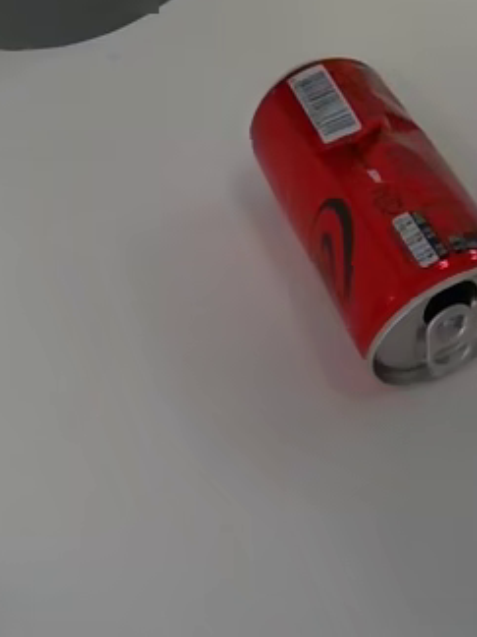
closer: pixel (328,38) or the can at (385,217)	can at (385,217)
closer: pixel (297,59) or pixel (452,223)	pixel (452,223)
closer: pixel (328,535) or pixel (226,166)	pixel (328,535)
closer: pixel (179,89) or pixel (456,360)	pixel (456,360)
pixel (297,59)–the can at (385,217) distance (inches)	5.8
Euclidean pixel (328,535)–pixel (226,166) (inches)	6.0
